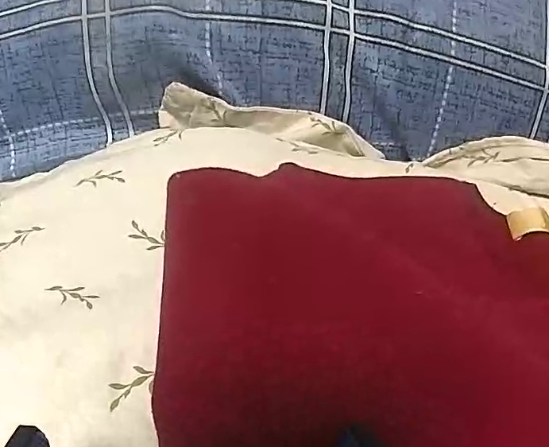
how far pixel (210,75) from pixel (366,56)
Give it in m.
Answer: Close to 0.092 m.
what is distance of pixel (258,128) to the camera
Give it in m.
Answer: Approximately 0.287 m.
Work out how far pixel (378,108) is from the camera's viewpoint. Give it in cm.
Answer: Its depth is about 29.3 cm.
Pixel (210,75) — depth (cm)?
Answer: Maybe 27.7 cm.
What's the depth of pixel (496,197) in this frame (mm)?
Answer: 274 mm, roughly.
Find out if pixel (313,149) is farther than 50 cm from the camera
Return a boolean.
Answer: false
